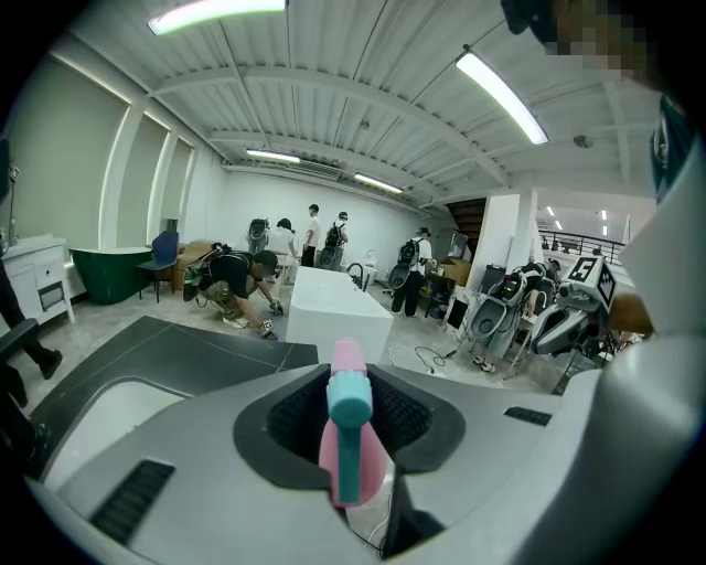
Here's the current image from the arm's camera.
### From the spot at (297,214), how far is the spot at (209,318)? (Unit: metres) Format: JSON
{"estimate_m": 3.91}

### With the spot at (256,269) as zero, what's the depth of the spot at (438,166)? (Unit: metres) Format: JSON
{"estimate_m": 1.29}

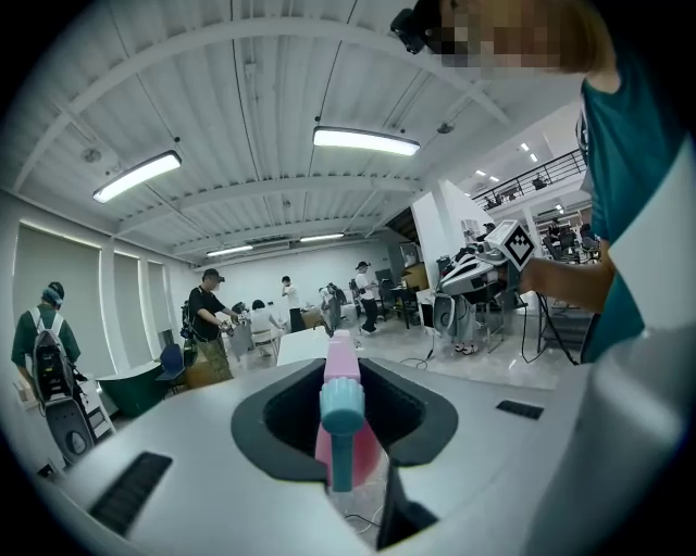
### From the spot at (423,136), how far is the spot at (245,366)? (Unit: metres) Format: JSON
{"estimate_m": 5.27}

